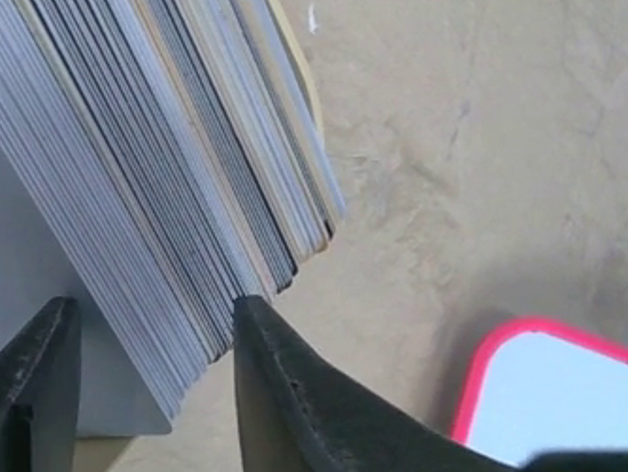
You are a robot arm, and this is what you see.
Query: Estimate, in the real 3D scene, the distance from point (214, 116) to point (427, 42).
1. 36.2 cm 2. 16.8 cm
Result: 2.
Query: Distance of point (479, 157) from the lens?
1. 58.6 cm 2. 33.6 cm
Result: 2.
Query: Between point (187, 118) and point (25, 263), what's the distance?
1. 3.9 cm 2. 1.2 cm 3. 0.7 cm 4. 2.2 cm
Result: 1.
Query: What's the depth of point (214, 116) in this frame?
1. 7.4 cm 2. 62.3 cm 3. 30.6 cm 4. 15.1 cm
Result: 4.
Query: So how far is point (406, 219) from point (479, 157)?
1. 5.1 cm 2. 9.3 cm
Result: 1.
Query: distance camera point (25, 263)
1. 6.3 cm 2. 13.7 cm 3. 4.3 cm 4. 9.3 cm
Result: 2.
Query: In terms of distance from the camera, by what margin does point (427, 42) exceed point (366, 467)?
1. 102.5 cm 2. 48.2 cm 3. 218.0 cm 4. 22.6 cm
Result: 4.
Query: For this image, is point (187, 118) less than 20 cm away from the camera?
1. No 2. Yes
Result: 2.
